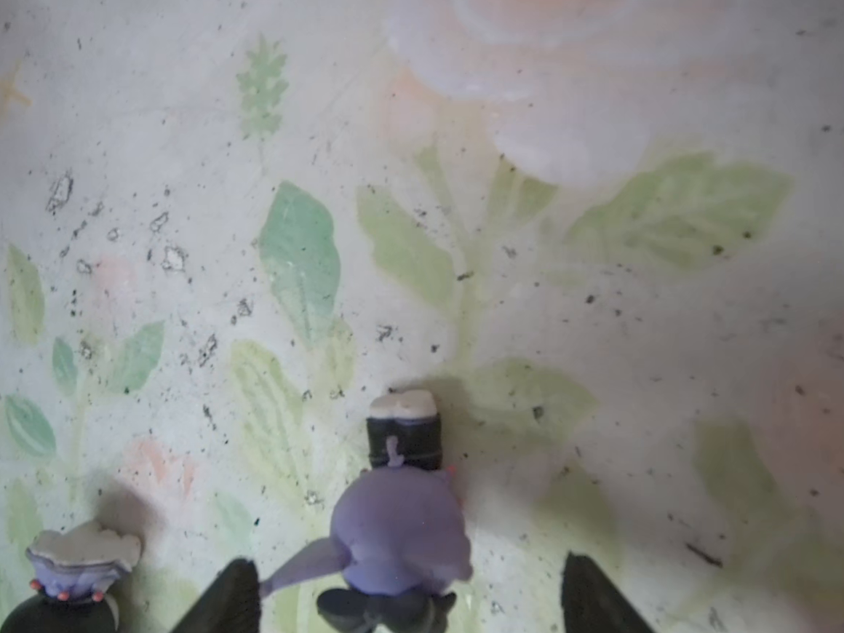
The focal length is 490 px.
Question: How far forward is the lavender toy at x=396, y=546, measured from the fingertips along where the gripper points (centimetres)? Digits only.
Answer: 1.8

Question: Would the jaws have to travel up or down in the wrist-cam image to be aimed directly at the faint yellow cross at x=3, y=85?
Answer: up

Question: can u tell if the faint yellow cross at x=3, y=85 is left or right of gripper
Answer: left

Question: L/R offset to the lavender toy at x=396, y=546 from the tips (centimetres)? Digits only. Positive means right.
Answer: -0.2

Question: If the end effector travels 40 centimetres straight along where it's pointed, does it stop short of the faint yellow cross at x=3, y=85?
Answer: no

